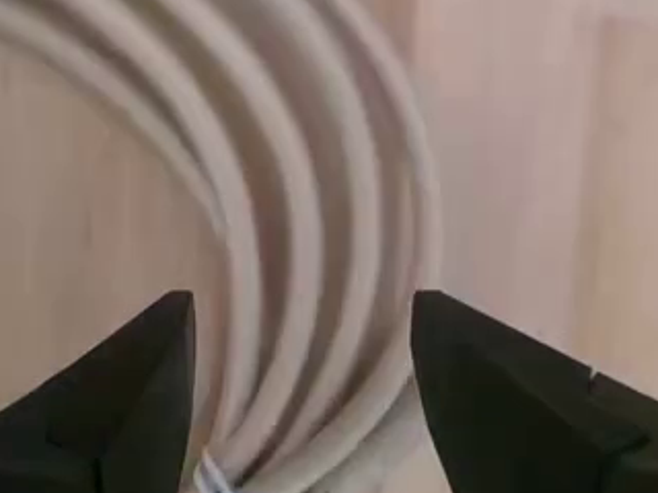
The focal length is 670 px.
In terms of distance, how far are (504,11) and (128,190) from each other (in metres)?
0.089

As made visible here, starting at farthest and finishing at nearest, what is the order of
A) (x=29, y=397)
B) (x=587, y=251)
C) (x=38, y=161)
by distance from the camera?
(x=587, y=251) > (x=38, y=161) > (x=29, y=397)

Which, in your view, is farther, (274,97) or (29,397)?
(274,97)

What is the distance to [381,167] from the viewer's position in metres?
0.143

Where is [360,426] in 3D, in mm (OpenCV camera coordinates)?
(6, 40, 153)

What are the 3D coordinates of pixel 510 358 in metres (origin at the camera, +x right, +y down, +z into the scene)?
(0.021, 0.013, 0.082)

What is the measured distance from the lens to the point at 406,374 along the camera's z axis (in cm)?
15.4

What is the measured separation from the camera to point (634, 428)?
0.067m

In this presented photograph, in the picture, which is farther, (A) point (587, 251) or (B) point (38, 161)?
(A) point (587, 251)

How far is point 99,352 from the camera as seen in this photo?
0.081 m

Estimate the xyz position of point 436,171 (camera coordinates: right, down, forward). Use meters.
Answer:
(0.023, -0.016, 0.148)

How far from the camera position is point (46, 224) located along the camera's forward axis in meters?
0.119

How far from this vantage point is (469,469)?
0.292 ft

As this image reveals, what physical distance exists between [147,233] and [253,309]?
0.027 m

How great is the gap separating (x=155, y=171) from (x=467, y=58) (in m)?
0.071

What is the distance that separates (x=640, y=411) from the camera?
7.0cm

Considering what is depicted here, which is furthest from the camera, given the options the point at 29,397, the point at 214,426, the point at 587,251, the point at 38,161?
the point at 587,251

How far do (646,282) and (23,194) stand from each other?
0.148 metres

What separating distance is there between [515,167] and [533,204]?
1.0cm

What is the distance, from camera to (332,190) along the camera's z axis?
0.139 metres

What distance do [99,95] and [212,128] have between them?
2.2 cm

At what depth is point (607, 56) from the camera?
6.23 inches

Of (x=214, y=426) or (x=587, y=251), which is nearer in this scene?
(x=214, y=426)
